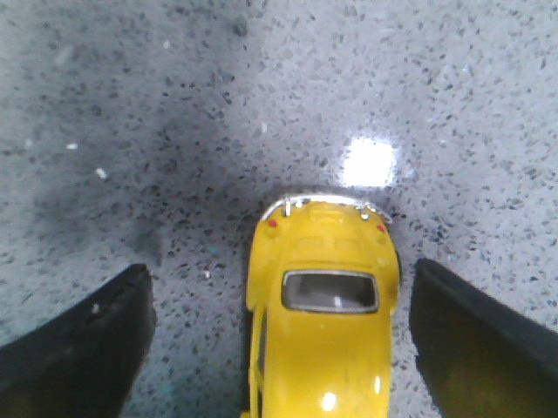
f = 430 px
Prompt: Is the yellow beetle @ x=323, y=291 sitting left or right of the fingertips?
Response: Should be right.

